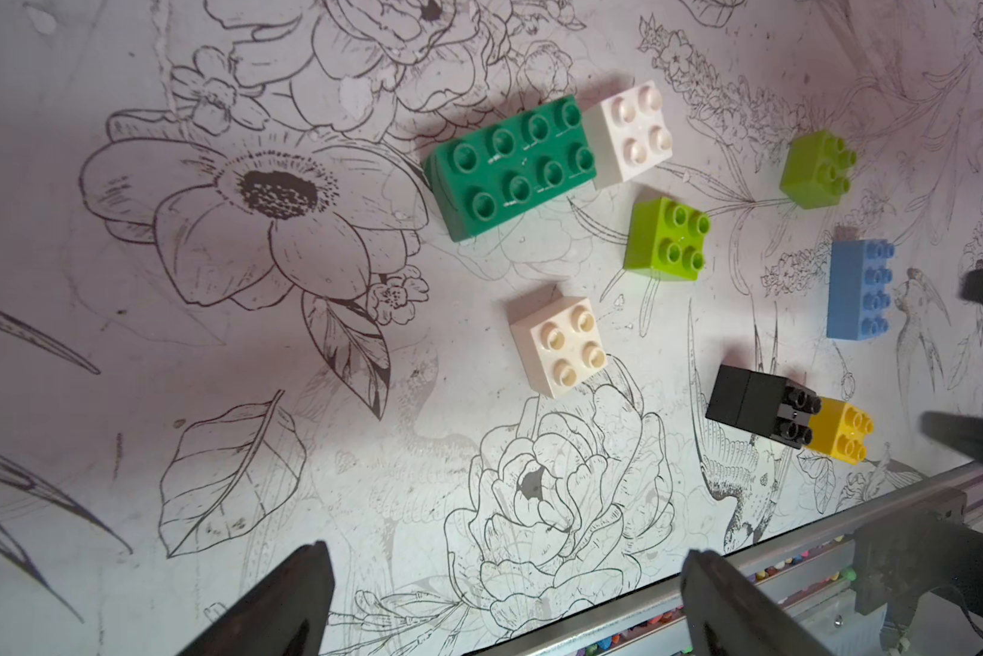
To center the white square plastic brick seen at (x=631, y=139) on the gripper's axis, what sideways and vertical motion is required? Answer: Right by 5.1 cm, up by 8.3 cm.
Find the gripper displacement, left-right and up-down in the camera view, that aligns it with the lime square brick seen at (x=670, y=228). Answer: Right by 7.4 cm, up by 4.8 cm.
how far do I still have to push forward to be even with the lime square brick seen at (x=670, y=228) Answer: Approx. 12.9 cm.
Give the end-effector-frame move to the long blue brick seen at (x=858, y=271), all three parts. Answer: Right by 23.4 cm, up by 0.7 cm, forward by 20.0 cm.
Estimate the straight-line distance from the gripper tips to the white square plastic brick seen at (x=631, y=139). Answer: Approx. 16.3 cm.
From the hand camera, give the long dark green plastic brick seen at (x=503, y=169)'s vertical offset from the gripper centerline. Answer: Up by 7.5 cm.
